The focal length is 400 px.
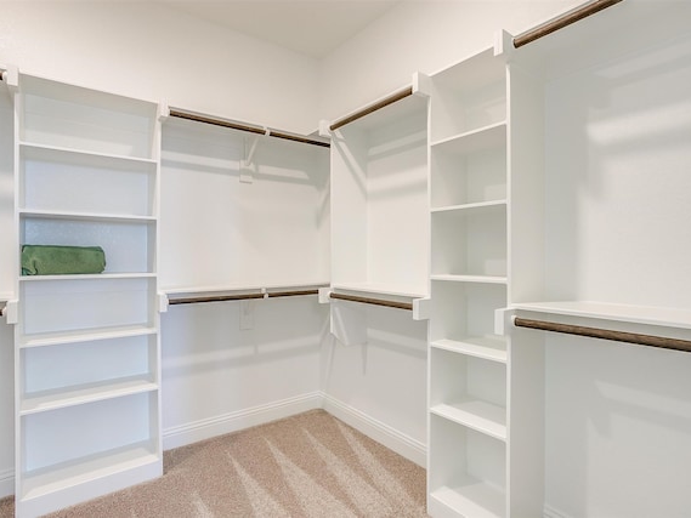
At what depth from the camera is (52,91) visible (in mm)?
1933

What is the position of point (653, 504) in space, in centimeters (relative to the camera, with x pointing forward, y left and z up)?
(139, -108, -86)

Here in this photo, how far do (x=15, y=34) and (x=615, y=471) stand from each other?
10.8 feet

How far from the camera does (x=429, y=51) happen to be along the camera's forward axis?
2163mm

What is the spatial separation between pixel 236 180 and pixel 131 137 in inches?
25.5

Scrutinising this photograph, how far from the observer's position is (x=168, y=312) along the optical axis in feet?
7.96

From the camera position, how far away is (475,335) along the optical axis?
1.91m

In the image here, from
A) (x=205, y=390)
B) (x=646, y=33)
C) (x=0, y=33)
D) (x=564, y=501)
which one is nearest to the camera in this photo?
(x=646, y=33)

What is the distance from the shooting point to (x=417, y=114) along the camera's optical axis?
224cm

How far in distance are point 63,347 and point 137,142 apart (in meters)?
1.18

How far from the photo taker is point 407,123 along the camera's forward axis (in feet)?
7.53

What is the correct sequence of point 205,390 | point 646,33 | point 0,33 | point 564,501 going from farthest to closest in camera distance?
point 205,390 → point 0,33 → point 564,501 → point 646,33

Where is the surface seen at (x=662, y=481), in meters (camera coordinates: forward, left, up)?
(1.37, -1.10, -0.77)

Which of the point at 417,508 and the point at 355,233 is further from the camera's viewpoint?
the point at 355,233

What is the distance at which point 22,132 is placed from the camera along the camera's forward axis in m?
1.88

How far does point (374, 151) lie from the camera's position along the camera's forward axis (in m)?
2.53

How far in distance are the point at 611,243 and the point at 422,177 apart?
1019mm

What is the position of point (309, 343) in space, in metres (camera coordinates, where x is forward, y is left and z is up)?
(3.02, 0.28, -0.64)

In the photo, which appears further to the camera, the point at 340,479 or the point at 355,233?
the point at 355,233

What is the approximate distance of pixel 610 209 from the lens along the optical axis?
4.90ft

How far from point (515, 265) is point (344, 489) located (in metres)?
1.37

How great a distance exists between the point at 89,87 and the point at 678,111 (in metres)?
2.43

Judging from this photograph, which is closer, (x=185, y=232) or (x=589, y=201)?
(x=589, y=201)
